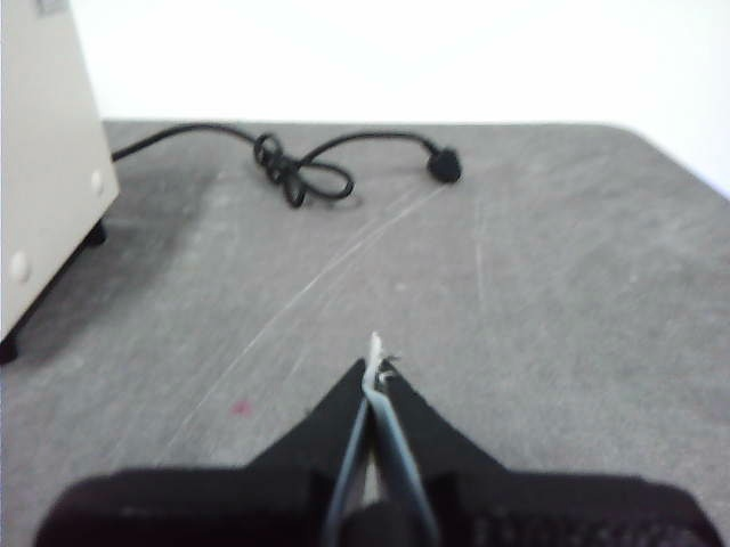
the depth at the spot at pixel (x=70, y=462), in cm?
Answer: Roughly 25.8 cm.
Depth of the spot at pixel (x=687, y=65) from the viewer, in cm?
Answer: Roughly 68.7 cm.
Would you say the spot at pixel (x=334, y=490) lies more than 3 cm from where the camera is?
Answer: Yes.
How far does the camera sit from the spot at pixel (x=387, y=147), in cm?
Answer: Roughly 64.7 cm.
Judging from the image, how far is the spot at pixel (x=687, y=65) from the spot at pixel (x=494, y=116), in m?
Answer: Roughly 0.257 m.
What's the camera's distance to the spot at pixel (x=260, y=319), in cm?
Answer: Roughly 35.6 cm.
